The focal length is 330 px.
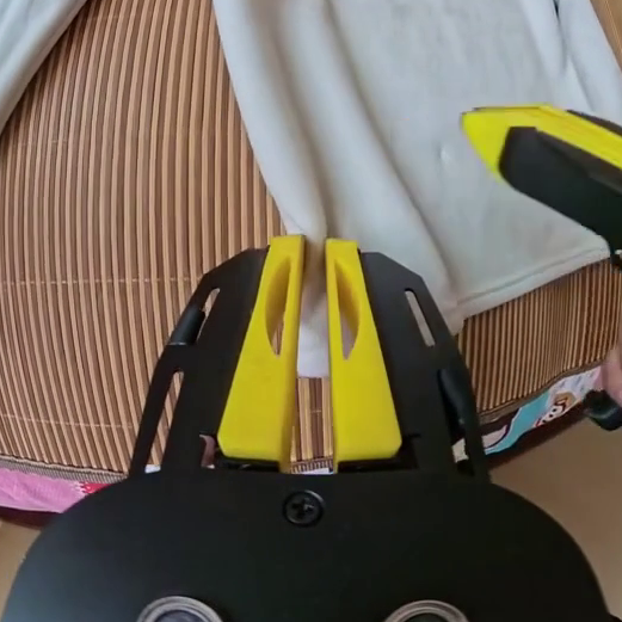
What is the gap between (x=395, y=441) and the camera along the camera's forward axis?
2.70 inches

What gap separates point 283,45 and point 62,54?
153 mm

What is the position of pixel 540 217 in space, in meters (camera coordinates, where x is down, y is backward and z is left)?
(-0.075, -0.250, -0.205)

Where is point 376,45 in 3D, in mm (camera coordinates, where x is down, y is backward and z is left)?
(-181, -182, -46)

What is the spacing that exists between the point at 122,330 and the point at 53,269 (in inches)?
2.36

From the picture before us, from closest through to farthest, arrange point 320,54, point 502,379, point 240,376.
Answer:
point 240,376
point 320,54
point 502,379

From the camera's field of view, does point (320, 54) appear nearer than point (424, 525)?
No

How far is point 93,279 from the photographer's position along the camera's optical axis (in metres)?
0.182

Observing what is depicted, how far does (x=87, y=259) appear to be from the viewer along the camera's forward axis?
178 mm

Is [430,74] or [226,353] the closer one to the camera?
[226,353]

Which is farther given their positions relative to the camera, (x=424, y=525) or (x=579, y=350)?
(x=579, y=350)

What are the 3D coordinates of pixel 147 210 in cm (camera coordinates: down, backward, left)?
(-5.7, -18.1, 9.9)

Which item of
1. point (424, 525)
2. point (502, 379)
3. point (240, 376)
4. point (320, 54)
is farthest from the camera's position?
point (502, 379)

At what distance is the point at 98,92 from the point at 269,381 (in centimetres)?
20.8

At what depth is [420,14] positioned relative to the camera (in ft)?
0.598

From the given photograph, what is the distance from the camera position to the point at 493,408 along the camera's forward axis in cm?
28.3

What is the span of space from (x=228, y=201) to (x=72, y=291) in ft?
0.380

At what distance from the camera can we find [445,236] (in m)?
0.224

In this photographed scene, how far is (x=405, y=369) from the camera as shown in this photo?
81 mm

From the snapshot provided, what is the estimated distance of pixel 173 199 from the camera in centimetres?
18.3

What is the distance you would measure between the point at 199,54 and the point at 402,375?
21.3cm

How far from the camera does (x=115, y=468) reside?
0.211 m

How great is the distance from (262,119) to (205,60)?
0.243ft
